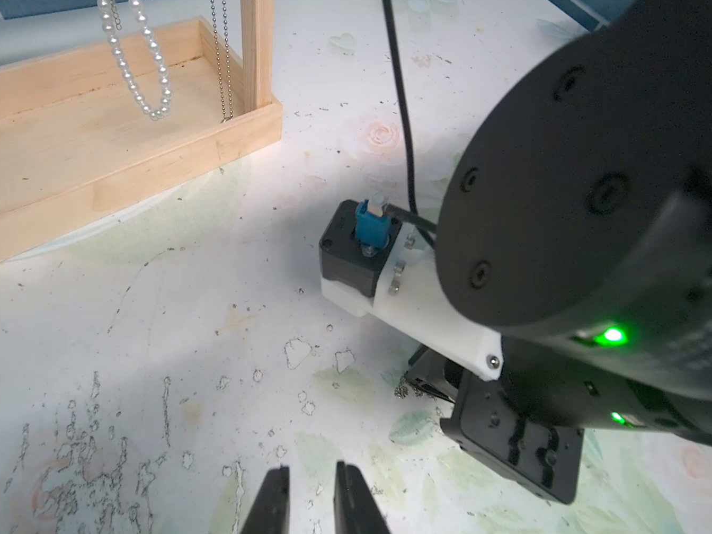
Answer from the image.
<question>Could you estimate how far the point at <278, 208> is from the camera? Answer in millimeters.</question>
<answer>Around 305 mm.</answer>
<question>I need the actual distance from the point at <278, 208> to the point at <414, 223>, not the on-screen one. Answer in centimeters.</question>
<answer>Around 18.2 cm.</answer>
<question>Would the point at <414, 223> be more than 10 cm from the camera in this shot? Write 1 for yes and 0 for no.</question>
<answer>1</answer>
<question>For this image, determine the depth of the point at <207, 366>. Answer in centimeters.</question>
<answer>Around 23.2 cm.</answer>
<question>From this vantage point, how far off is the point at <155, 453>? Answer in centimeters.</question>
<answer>Around 20.1 cm.</answer>
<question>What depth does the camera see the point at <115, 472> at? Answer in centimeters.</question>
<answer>Around 19.2 cm.</answer>
